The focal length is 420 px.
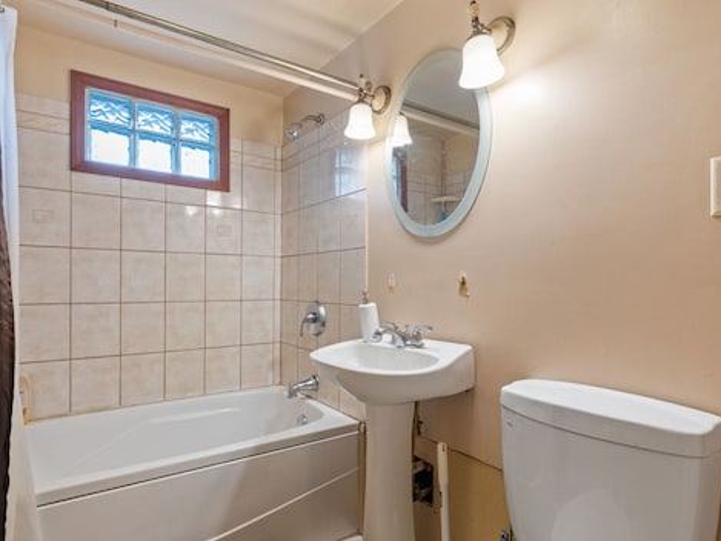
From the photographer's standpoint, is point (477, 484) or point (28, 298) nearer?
point (477, 484)

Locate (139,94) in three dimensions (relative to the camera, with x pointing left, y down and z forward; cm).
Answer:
(113, -89, 207)

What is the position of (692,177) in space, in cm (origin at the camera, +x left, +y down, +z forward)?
(-72, -20, 97)

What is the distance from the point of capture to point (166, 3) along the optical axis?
5.52 feet

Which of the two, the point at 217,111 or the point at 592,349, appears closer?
the point at 592,349

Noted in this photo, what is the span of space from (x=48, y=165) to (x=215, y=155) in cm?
80

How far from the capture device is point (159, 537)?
1367mm

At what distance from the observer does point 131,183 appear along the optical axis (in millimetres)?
2036

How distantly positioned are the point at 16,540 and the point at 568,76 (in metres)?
1.90

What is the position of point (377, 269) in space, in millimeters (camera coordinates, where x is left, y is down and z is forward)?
(-67, -2, 1809)

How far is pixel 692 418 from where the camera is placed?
2.88 feet

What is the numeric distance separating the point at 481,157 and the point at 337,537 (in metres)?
1.66

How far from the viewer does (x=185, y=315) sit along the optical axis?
218cm

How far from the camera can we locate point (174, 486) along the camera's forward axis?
4.59 feet

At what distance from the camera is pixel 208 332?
88.7 inches

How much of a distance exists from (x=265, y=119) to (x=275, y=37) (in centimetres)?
60

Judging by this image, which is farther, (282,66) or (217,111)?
(217,111)

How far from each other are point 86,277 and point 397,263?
4.82 feet

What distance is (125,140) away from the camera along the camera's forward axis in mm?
2069

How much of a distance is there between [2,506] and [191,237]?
4.73 feet

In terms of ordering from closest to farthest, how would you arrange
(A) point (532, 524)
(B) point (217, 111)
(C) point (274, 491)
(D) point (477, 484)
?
1. (A) point (532, 524)
2. (D) point (477, 484)
3. (C) point (274, 491)
4. (B) point (217, 111)

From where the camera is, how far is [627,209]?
1063 mm

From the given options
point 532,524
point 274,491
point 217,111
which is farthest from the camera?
point 217,111
